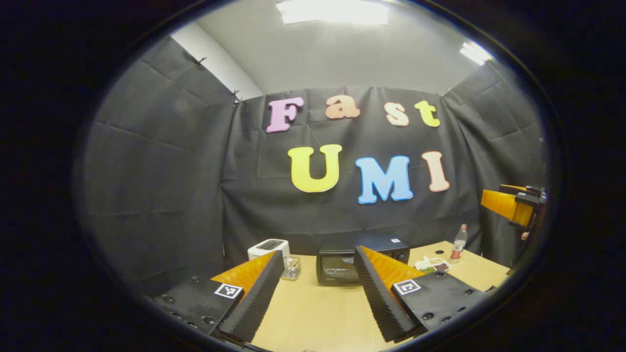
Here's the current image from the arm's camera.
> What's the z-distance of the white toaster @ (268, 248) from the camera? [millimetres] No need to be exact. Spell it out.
six hundred twenty-nine millimetres
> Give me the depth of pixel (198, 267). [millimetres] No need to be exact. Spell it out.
five hundred eighty-four millimetres
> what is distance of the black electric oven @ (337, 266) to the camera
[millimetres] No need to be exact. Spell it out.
five hundred five millimetres
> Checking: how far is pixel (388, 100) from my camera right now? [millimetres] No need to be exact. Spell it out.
one thousand seventy-one millimetres
